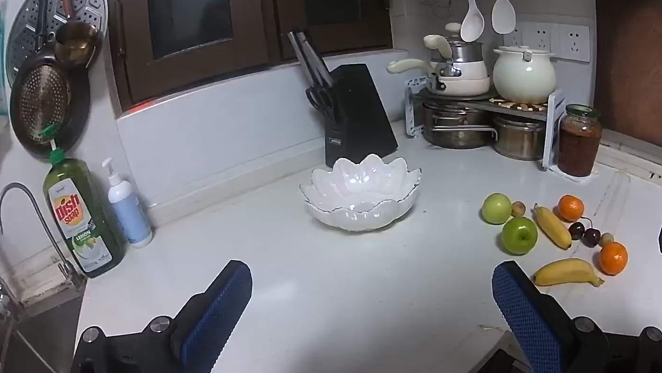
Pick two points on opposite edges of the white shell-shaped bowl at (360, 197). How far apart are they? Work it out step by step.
Physical span ≈ 18.3 cm
Edges: (306, 200), (418, 185)
Span in pixels = √((418 - 306)² + (200 - 185)²) = 113 px
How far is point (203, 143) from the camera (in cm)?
53.8
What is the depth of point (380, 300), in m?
0.322
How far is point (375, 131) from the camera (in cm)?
66.7
